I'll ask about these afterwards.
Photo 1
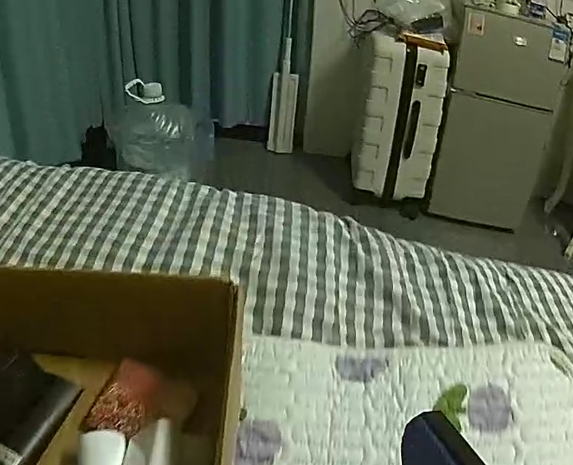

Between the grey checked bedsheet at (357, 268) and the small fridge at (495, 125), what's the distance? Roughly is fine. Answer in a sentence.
The 3D distance between the grey checked bedsheet at (357, 268) and the small fridge at (495, 125) comes to 140 cm.
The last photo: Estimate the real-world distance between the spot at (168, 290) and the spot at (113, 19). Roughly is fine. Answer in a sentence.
distance from the spot at (168, 290) to the spot at (113, 19) is roughly 206 cm
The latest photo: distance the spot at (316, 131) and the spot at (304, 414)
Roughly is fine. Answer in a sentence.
A string stretched from the spot at (316, 131) to the spot at (304, 414) would measure 195 cm.
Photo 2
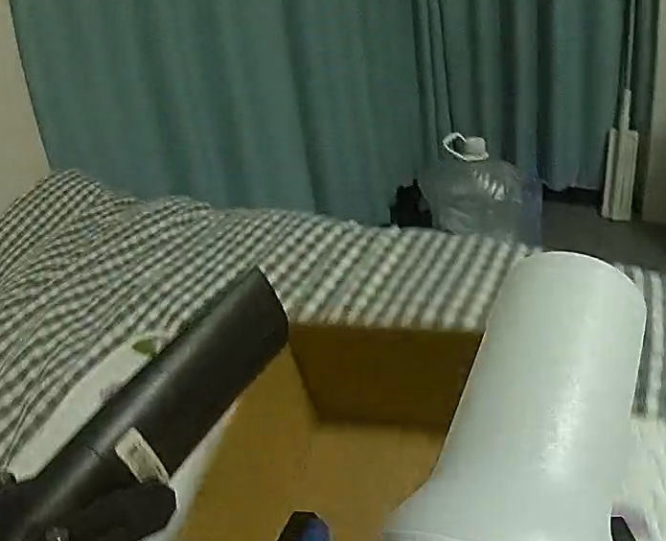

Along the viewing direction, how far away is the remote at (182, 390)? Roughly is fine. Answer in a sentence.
Seen from the camera, the remote at (182, 390) lies at a depth of 19 cm.
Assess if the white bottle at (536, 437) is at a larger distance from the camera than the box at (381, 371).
no
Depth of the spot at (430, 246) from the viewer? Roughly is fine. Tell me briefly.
The depth of the spot at (430, 246) is 61 cm.
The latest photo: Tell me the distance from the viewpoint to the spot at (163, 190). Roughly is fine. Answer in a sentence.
From the lens, the spot at (163, 190) is about 139 cm away.
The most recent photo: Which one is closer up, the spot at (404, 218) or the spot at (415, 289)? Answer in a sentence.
Of the spot at (404, 218) and the spot at (415, 289), the lower depth value goes to the spot at (415, 289).
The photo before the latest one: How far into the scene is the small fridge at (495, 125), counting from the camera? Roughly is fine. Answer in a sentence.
From where the picture was taken, the small fridge at (495, 125) is about 167 cm away.
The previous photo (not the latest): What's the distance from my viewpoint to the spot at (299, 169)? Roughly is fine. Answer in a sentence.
The z-distance from the camera to the spot at (299, 169) is 214 cm.
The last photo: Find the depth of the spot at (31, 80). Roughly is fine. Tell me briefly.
The depth at the spot at (31, 80) is 101 cm.
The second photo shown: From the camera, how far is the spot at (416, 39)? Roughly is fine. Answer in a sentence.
From where the picture was taken, the spot at (416, 39) is about 217 cm away.
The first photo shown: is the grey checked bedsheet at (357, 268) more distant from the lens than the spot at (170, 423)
yes
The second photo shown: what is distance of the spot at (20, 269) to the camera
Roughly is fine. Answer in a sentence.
Relative to the camera, the spot at (20, 269) sits at a depth of 77 cm.
